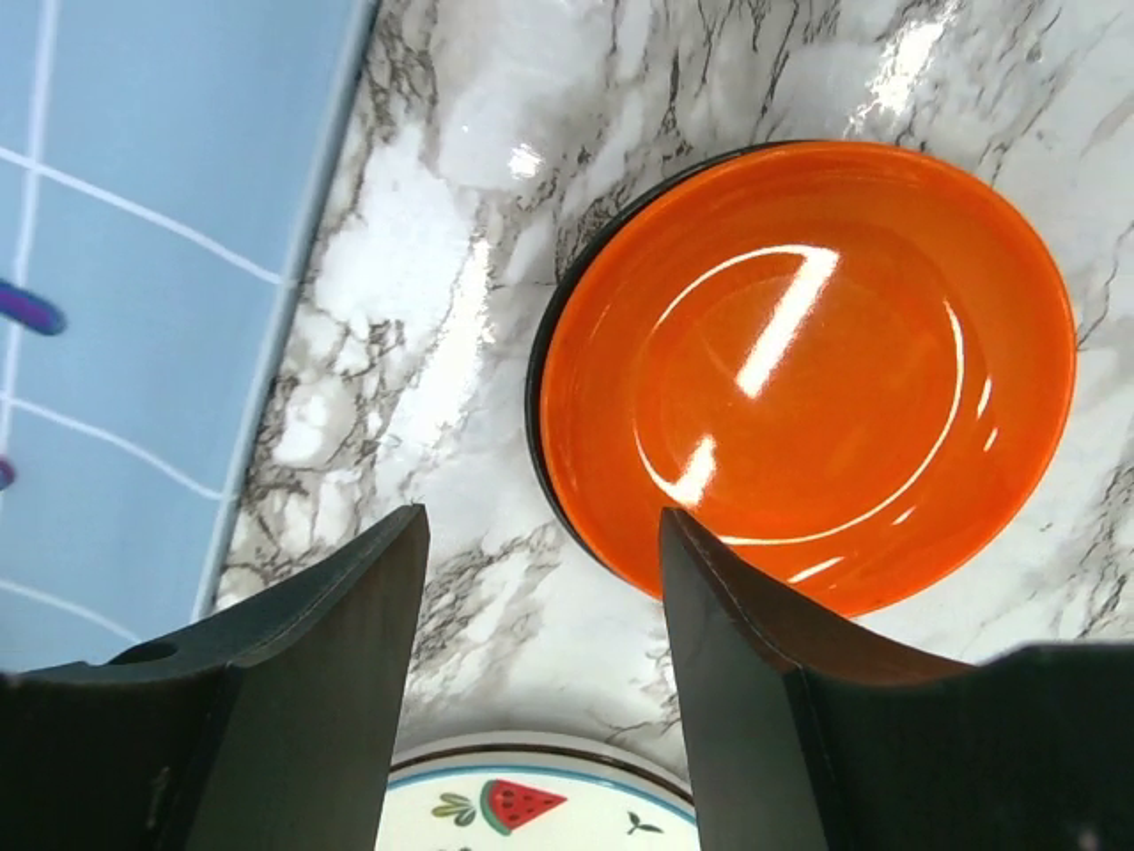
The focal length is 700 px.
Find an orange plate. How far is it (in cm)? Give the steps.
Location: (817, 353)
Edge pixels: (550, 347), (1070, 400)
Size in pixels = √((1070 - 550)² + (400 - 347)²) = 523 px
Actual size ≈ 14.8 cm
Depth = focal length × actual size / size in pixels = 700 × 14.8 / 523 = 19.8 cm
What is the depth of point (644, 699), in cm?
28.6
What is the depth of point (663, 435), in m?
0.217
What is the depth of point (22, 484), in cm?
25.0
